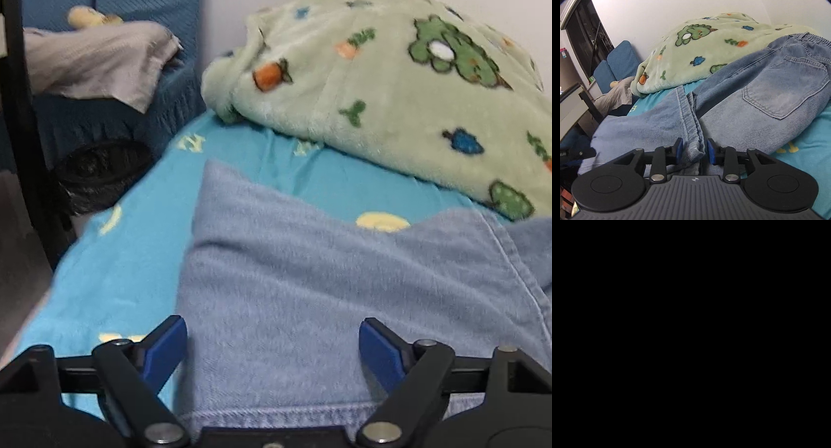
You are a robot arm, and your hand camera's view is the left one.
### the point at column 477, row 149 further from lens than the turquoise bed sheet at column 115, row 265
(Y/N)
Y

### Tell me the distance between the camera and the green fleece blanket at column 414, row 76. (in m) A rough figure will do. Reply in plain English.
I'd estimate 0.47 m.

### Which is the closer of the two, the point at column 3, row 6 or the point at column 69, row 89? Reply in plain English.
The point at column 3, row 6, I think.

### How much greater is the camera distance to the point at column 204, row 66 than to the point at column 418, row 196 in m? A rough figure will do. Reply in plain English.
Depth difference is 0.62 m.

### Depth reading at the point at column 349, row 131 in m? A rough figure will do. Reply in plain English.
Roughly 0.46 m.

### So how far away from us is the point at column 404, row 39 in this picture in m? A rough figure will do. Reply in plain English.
About 0.50 m from the camera.

